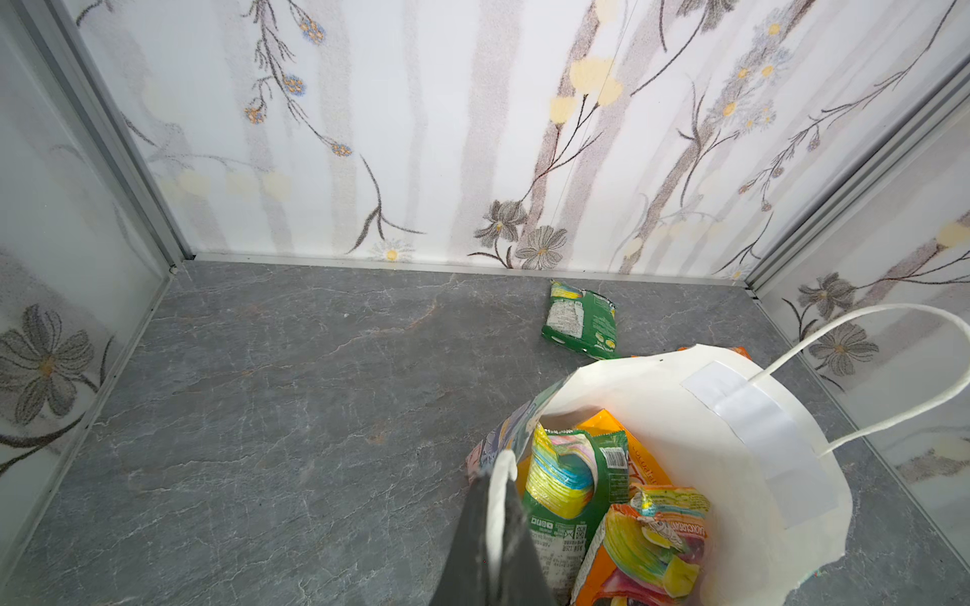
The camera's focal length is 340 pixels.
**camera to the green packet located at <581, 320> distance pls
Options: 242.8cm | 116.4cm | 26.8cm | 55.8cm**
55.8cm

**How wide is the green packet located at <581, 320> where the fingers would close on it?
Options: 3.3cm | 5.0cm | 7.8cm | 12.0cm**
12.0cm

